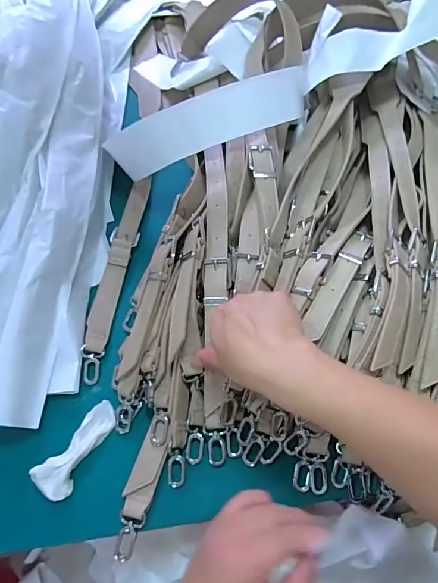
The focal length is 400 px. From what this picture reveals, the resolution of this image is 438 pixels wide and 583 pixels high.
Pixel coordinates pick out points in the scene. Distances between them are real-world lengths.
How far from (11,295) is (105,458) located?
198 mm

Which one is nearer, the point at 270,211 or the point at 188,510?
the point at 188,510

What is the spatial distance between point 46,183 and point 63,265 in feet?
0.33

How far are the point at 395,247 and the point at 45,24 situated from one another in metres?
0.54

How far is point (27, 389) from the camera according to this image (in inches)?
16.87

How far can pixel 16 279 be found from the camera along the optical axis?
1.466ft

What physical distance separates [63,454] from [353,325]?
0.32 meters

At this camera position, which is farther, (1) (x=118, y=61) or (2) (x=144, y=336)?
(1) (x=118, y=61)

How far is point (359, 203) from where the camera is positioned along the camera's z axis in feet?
1.59

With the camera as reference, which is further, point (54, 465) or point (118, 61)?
point (118, 61)

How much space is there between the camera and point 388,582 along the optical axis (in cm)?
38.3

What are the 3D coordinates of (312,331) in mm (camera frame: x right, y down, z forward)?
(93, 40, 382)

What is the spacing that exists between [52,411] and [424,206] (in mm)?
485

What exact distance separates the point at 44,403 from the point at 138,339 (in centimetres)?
12.1

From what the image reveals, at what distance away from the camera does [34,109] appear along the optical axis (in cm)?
50.4

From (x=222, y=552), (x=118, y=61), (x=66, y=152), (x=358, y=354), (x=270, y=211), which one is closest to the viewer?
(x=222, y=552)

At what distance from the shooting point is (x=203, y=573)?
0.27 m

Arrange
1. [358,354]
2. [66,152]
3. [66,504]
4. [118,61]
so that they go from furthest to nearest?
[118,61] → [66,152] → [66,504] → [358,354]

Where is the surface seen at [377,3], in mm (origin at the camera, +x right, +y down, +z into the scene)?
(229, -412, 564)

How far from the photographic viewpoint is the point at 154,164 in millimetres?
535

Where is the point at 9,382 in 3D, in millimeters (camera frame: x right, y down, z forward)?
(-209, 93, 419)

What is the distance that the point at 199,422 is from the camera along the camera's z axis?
0.41 meters

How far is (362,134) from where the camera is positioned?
56.5cm
